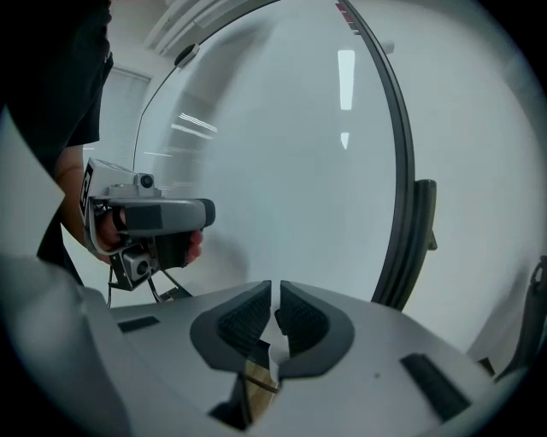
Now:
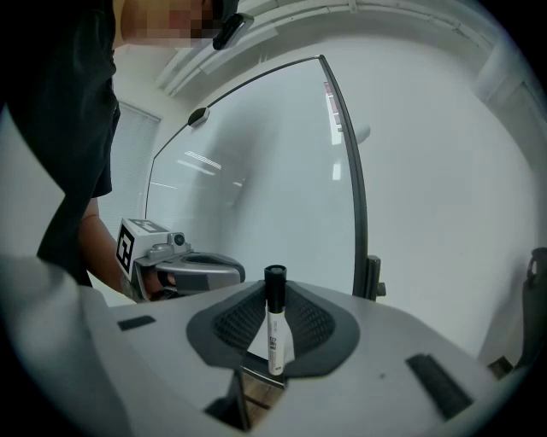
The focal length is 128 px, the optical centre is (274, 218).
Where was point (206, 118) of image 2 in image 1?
[195, 54]
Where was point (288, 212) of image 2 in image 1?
[288, 113]
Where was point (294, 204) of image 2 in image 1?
[297, 102]
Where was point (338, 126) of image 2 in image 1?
[355, 31]
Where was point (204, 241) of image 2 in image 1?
[181, 182]
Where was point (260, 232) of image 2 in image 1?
[245, 150]
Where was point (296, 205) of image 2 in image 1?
[300, 103]
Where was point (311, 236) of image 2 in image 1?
[324, 144]
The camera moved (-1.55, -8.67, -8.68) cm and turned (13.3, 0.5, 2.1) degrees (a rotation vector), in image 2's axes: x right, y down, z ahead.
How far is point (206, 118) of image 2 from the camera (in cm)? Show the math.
In image 1: (195, 54)
Lens distortion: too large to triangulate
Depth by eye ≈ 41.1 cm
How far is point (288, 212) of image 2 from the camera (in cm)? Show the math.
In image 1: (288, 113)
Lens distortion: too large to triangulate
Depth by eye ≈ 25.2 cm
